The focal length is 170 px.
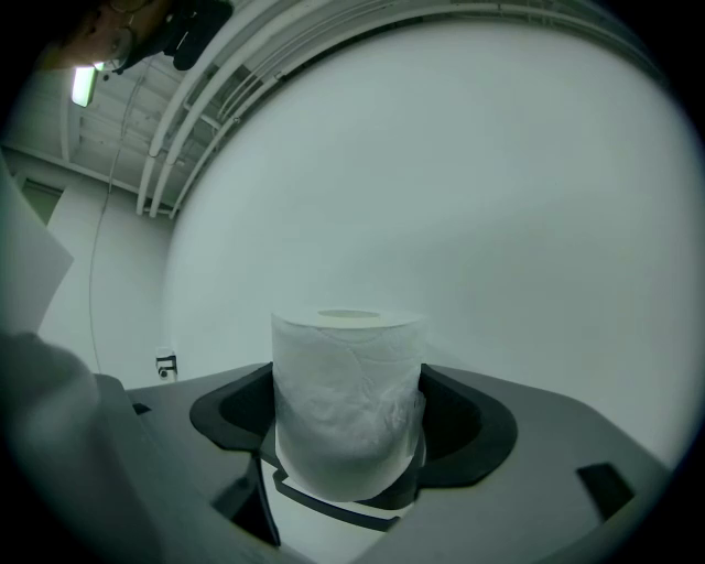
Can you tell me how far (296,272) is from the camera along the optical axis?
227 millimetres

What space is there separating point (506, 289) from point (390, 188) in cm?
16.4

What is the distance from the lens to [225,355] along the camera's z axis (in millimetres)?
296

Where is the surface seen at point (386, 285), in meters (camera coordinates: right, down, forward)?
(0.034, 0.004, 0.169)

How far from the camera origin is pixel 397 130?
0.19 metres

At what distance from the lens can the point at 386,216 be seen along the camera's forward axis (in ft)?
0.59

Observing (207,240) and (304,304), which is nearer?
(304,304)

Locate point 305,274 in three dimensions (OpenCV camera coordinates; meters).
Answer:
(-0.064, -0.009, 0.219)

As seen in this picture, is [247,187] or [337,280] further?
[247,187]

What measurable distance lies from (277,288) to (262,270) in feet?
0.18

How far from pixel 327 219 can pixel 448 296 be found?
0.576 feet

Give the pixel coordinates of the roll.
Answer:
(347, 403)

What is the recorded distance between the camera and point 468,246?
0.14 meters

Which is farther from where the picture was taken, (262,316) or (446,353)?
(262,316)

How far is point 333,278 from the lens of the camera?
0.20 m

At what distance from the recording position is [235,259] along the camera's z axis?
322mm

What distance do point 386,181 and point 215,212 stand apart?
624 millimetres

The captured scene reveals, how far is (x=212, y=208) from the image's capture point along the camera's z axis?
1.668ft
